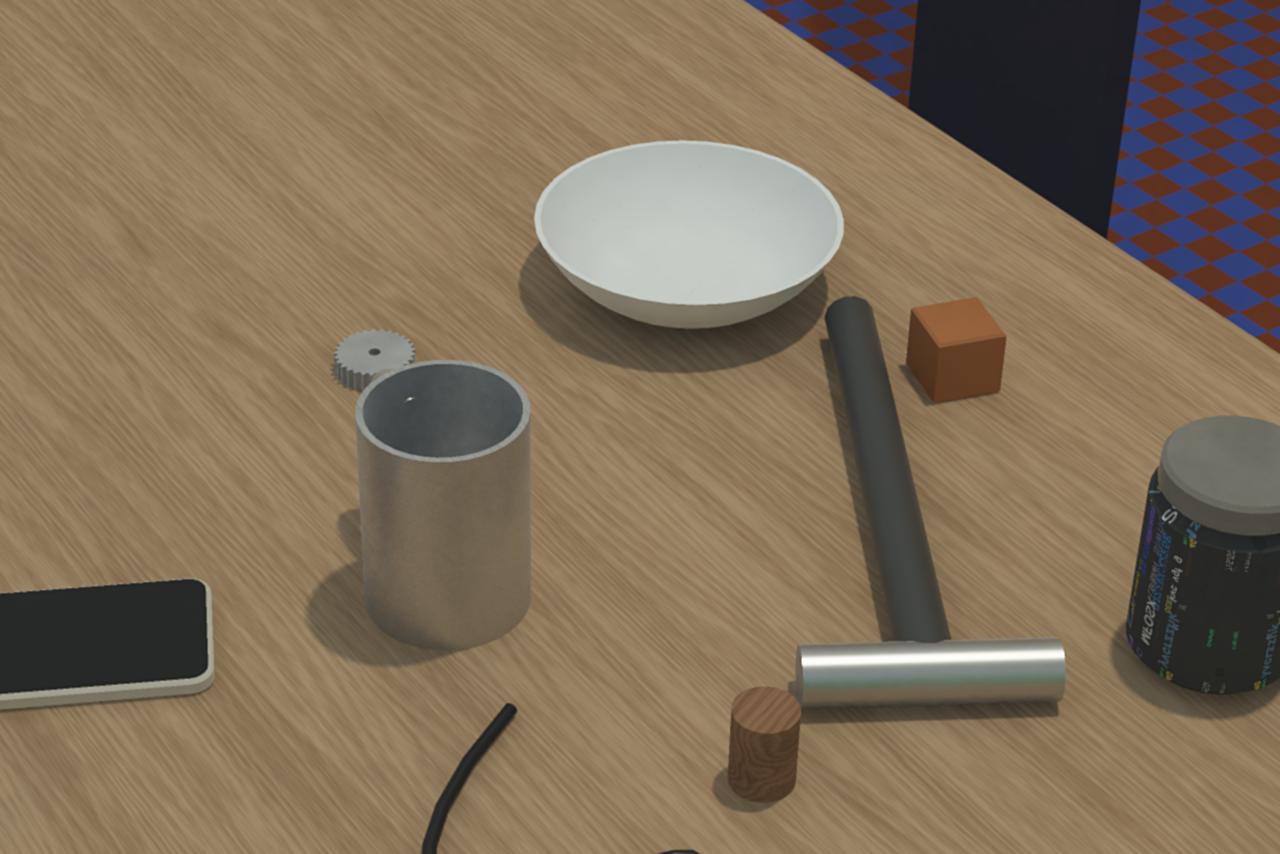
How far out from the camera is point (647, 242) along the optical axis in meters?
1.428

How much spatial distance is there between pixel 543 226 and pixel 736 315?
115 millimetres

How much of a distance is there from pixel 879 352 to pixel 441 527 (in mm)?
286

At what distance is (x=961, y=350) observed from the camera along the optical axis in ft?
4.290

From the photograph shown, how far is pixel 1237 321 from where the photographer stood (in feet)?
9.684

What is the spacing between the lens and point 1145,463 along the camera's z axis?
1.287 meters

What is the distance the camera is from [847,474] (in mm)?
1276

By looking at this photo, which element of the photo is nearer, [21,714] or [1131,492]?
[21,714]

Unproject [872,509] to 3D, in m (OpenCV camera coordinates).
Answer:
(0.105, 0.037, 1.223)

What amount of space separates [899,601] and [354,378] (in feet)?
1.012

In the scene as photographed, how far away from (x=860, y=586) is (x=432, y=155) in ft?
1.397

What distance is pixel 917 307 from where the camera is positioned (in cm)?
132.7

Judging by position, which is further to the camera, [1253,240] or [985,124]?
[1253,240]

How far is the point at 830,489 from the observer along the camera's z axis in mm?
1266

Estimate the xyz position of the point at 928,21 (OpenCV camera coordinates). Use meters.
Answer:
(0.293, -0.412, 2.760)

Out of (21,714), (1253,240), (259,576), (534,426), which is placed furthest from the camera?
(1253,240)

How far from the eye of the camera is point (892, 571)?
1.183 m
